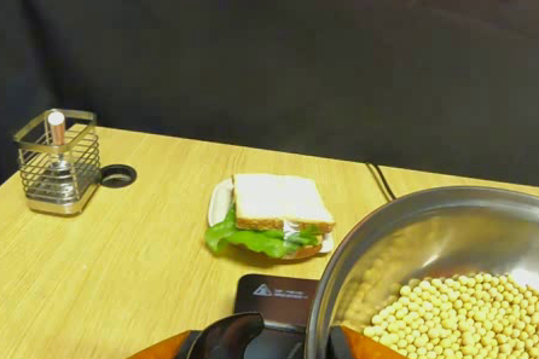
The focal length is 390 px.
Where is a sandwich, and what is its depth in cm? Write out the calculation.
Pixel: (276, 223)
Edge pixels: (227, 210), (334, 222)
Size in pixels = sqrt((334 - 227)^2 + (222 - 210)^2) = 108 px
Physical size: about 11.5 cm
Distance = focal length * physical size / size in pixels = 390 * 11.5 / 108 = 41.5 cm
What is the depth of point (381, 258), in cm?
19.8
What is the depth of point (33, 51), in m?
0.594
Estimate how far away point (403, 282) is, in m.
0.218
